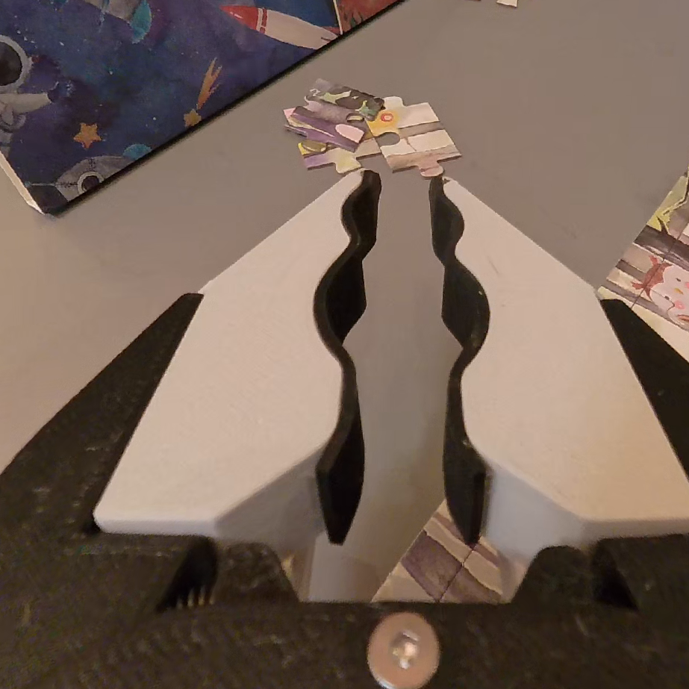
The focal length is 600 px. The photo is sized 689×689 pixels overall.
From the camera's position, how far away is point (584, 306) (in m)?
0.090

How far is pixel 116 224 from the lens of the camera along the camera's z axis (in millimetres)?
215

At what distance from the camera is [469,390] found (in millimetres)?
80

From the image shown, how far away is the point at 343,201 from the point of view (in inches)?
4.67

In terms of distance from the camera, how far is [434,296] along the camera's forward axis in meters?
0.206

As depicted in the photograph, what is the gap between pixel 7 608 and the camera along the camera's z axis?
0.216ft

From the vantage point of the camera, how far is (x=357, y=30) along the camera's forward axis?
0.888 ft
